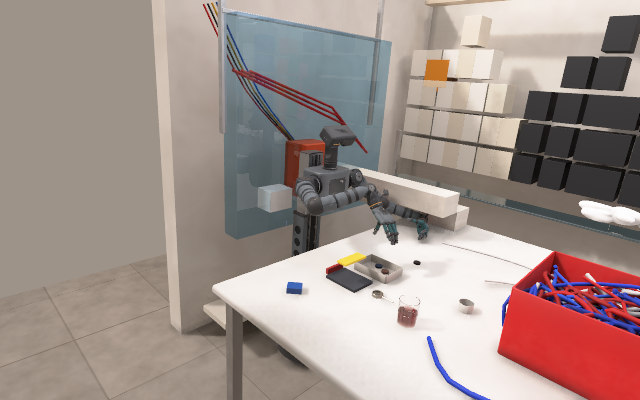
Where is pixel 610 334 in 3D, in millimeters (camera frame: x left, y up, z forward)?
(-760, -352, 1015)

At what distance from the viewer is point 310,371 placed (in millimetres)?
2201

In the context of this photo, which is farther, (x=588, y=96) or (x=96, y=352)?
(x=588, y=96)

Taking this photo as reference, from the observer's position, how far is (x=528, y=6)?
2927 millimetres

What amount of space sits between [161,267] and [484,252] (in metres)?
2.519

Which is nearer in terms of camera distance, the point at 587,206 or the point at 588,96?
the point at 587,206

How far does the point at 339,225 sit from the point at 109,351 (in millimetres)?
1857

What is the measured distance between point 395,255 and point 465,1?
2207 mm

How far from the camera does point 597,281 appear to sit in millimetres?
1389

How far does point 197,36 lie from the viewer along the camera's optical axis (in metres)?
2.031

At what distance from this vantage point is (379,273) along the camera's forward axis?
64.53 inches

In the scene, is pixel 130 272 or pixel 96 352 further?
pixel 130 272

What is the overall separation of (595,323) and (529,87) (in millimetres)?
2481

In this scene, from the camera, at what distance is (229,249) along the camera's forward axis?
99.75 inches

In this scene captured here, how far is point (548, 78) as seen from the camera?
2.913 m

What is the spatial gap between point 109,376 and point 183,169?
3.852ft

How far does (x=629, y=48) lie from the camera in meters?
2.227

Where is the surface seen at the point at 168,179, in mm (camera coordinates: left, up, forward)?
(854, 116, 2187)

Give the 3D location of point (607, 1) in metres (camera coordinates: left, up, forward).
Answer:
(-1.924, 1.328, 2.597)

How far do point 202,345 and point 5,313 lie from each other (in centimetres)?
135.6

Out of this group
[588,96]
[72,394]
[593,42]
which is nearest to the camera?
[72,394]

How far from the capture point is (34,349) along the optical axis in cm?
223.0

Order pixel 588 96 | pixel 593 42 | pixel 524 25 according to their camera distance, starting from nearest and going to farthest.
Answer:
pixel 588 96 → pixel 593 42 → pixel 524 25
